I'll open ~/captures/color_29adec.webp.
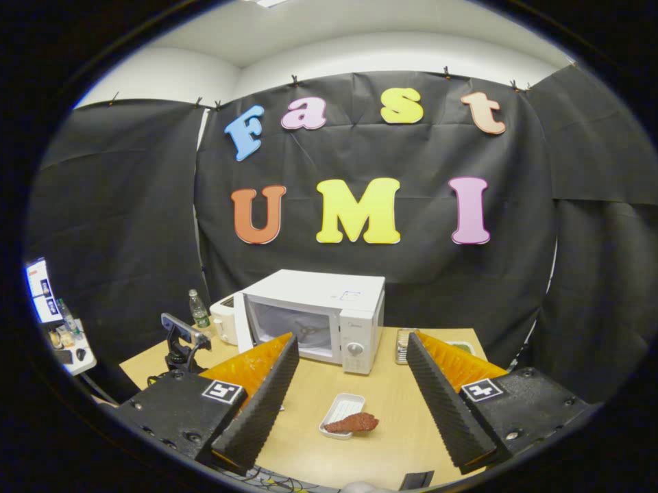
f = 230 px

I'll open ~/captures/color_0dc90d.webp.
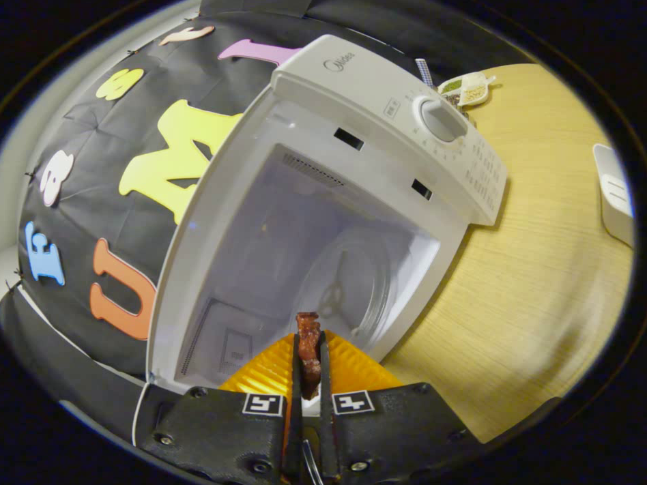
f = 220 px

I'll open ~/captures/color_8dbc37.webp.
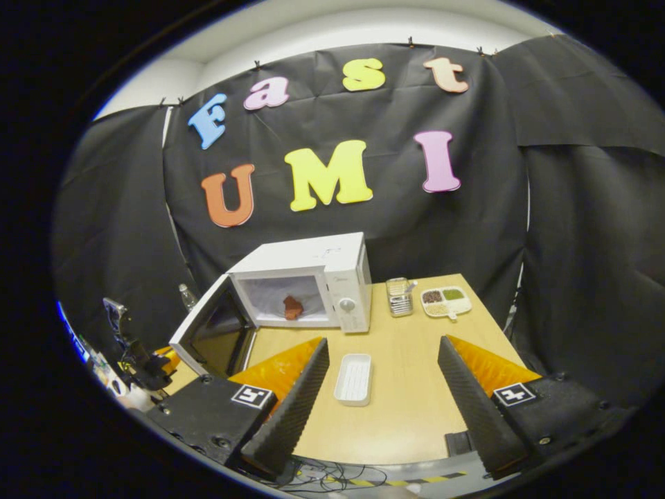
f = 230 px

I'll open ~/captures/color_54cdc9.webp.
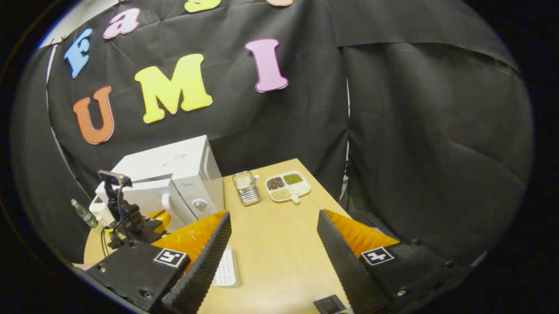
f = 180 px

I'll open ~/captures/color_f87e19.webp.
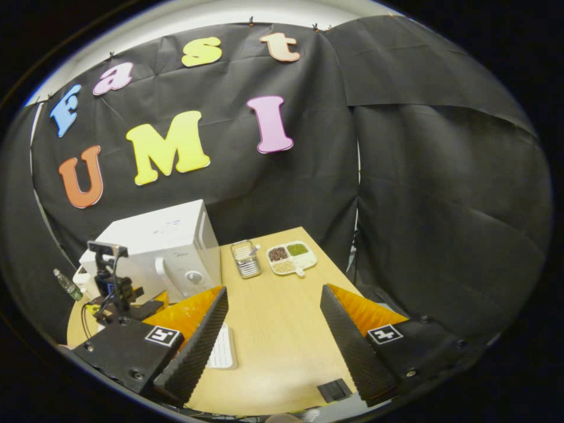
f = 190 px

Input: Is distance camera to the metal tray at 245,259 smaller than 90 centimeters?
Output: Yep.
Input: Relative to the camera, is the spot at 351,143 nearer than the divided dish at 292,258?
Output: Nope.
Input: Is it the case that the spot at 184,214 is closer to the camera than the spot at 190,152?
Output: Yep.
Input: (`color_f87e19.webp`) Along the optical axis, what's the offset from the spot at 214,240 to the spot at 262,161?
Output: Approximately 12.0 centimeters.
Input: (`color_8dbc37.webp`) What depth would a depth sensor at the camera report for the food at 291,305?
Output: Approximately 73.4 centimeters.
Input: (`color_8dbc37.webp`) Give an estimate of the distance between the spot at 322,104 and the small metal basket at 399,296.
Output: Approximately 95.7 centimeters.
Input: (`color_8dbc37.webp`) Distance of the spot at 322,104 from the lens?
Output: Approximately 78.6 centimeters.
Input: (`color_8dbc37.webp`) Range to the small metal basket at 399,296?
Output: Approximately 65.5 centimeters.
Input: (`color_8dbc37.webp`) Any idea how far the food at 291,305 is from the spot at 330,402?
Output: Approximately 41.0 centimeters.
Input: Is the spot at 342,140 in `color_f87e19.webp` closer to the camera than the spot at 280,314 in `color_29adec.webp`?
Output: Nope.
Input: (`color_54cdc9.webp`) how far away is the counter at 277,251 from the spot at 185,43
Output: Approximately 101.4 centimeters.
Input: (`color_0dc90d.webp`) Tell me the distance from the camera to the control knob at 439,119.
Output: Approximately 11.8 centimeters.
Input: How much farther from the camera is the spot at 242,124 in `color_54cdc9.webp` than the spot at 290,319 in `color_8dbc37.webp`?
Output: 12.6 centimeters.
